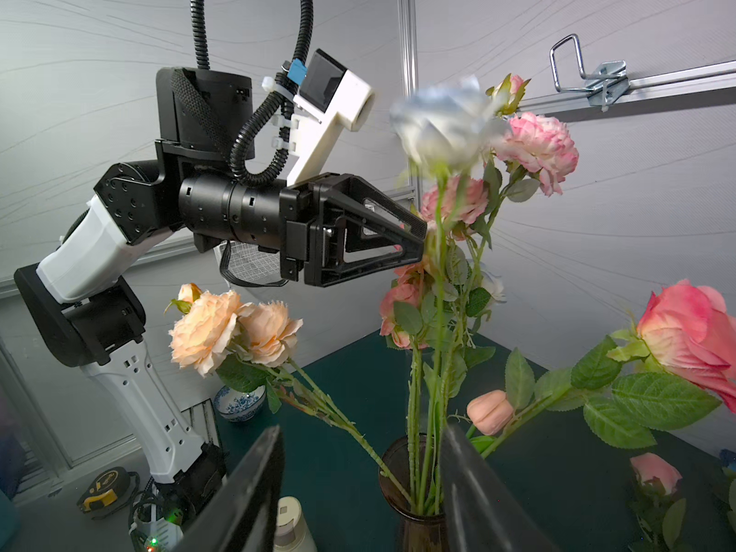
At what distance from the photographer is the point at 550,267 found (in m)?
0.71

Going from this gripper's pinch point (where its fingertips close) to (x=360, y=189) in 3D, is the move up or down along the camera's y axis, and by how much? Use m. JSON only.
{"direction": "up", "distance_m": 0.119}

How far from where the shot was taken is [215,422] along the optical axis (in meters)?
0.73

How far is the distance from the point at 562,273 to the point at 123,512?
0.97m

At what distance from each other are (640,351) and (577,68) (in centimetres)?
52.6

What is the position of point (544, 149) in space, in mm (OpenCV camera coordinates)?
(144, -97, 256)

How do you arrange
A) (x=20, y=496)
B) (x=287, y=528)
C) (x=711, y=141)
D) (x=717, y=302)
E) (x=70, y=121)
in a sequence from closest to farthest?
(x=717, y=302) → (x=287, y=528) → (x=711, y=141) → (x=70, y=121) → (x=20, y=496)

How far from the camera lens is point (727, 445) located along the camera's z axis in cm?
54.4

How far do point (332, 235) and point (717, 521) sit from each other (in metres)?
0.68

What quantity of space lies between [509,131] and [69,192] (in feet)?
2.43

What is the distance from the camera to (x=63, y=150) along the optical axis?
541mm

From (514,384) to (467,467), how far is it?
0.27m

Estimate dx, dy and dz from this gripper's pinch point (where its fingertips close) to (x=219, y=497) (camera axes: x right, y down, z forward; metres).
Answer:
(-0.027, -0.005, -0.031)

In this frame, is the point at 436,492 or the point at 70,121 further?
the point at 70,121

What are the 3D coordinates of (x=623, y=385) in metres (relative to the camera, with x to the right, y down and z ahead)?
(0.203, 0.082, 0.255)

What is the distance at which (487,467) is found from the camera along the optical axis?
0.08 metres

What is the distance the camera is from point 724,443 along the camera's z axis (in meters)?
0.55

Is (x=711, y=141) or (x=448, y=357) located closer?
(x=448, y=357)

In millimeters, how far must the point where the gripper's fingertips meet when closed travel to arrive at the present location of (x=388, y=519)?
529

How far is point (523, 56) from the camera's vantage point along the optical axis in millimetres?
620

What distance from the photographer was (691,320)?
0.728 ft

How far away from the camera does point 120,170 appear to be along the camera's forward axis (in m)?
0.27

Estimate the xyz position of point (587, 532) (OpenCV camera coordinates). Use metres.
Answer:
(0.319, 0.352, 0.472)

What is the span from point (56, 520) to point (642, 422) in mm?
893

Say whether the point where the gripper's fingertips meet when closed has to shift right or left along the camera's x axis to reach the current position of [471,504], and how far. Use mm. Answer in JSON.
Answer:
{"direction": "right", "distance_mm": 27}

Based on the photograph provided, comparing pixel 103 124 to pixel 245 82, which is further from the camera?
pixel 103 124

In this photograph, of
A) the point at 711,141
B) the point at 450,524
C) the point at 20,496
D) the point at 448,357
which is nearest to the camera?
the point at 450,524
